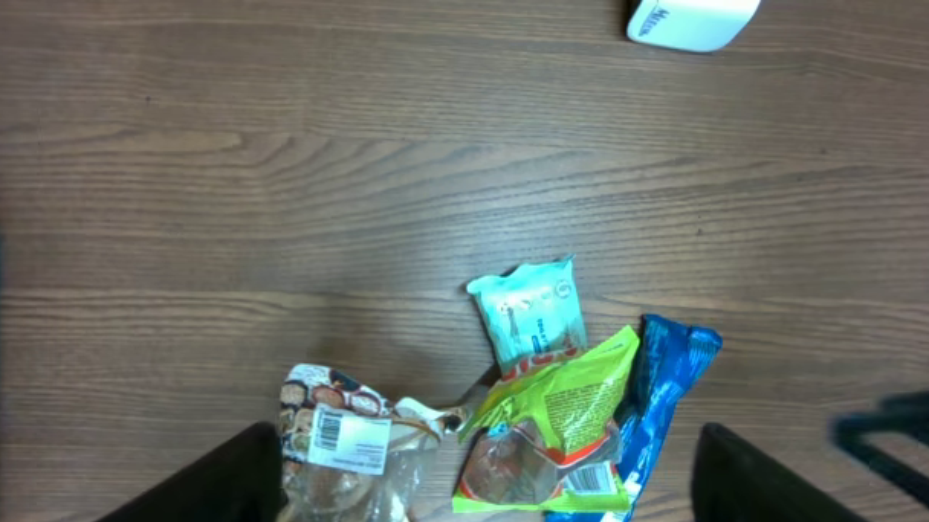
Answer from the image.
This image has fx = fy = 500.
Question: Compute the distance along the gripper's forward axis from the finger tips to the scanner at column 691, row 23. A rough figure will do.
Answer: Roughly 36 cm ahead of the tips.

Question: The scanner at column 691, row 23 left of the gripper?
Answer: no

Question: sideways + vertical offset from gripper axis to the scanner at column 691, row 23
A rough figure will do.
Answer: Aligning the claw with the scanner at column 691, row 23 in gripper coordinates takes 17 cm to the right and 8 cm up.

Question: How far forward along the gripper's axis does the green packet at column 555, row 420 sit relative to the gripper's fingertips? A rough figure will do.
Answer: 17 cm or so.

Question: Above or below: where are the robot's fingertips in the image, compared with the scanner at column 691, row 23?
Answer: The robot's fingertips appear below the scanner at column 691, row 23 in the image.

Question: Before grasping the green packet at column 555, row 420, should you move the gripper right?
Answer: yes

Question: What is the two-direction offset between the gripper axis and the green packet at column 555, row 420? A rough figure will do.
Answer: Shift 5 cm to the right and 15 cm down.

